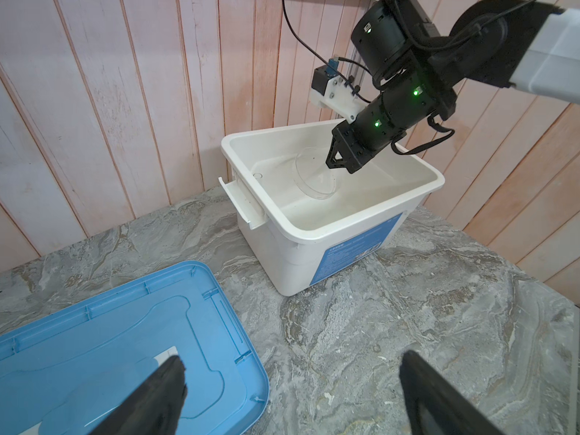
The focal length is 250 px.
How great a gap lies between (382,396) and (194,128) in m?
0.518

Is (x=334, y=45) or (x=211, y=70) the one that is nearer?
(x=211, y=70)

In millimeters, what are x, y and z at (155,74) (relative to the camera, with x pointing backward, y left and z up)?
(-389, 208, 205)

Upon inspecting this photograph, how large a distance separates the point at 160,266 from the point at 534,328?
0.685 metres

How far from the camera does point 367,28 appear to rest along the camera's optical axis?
27.5 centimetres

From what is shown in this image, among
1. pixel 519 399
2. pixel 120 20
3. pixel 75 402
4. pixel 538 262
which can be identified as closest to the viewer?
pixel 75 402

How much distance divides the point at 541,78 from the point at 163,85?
1.543 ft

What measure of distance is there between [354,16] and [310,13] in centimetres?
16.1

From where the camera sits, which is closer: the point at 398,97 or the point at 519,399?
the point at 398,97

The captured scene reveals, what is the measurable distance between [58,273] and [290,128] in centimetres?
43.5

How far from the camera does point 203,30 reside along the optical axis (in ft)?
1.334

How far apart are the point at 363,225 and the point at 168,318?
1.014 feet

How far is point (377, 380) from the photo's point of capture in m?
0.346

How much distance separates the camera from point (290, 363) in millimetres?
343

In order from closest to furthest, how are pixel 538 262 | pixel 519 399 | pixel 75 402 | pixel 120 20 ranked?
pixel 75 402 → pixel 120 20 → pixel 519 399 → pixel 538 262

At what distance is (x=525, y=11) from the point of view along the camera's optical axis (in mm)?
206

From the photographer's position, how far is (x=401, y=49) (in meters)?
0.267

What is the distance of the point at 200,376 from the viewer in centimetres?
31.2

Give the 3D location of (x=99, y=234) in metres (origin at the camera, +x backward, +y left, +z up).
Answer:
(-0.441, 0.340, -0.029)

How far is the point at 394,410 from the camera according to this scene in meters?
0.324

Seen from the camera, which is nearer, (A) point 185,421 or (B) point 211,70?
(A) point 185,421

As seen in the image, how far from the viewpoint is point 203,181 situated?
55.1 cm

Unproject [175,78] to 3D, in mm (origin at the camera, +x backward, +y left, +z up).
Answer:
(-411, 187, 212)
